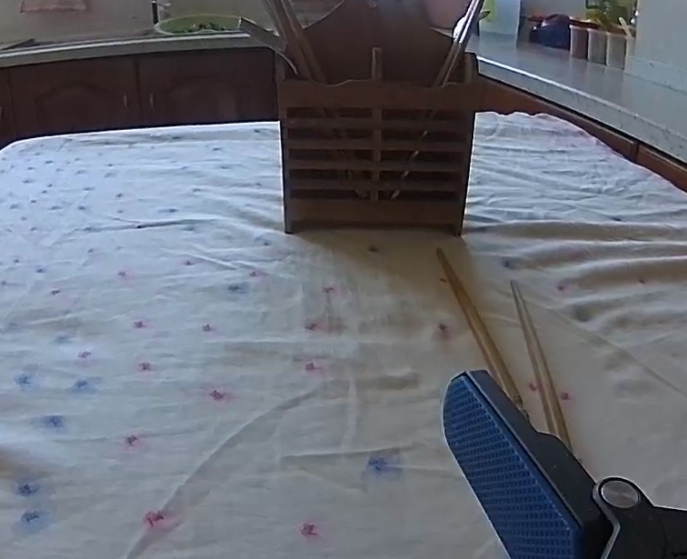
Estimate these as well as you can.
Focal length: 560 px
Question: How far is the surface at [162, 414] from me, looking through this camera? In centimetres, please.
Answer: 24.7 centimeters

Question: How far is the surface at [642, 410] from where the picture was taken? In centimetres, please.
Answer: 26.4 centimeters

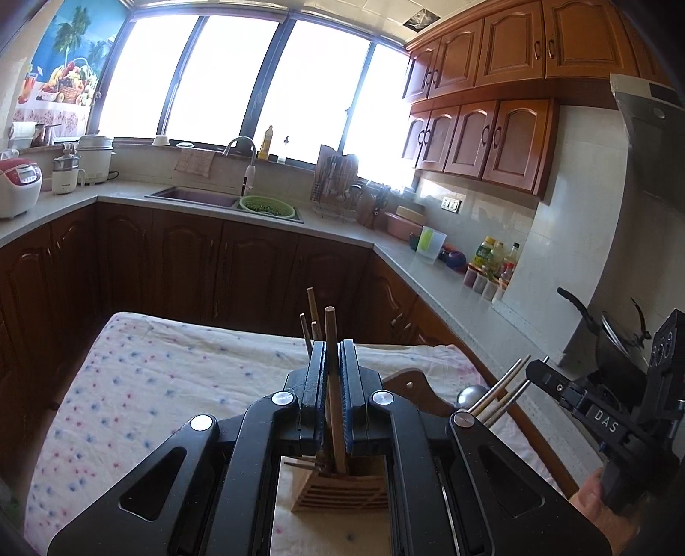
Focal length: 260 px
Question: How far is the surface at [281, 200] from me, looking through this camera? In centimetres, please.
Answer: 162.0 centimeters

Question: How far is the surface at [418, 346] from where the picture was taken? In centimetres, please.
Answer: 58.8 centimeters

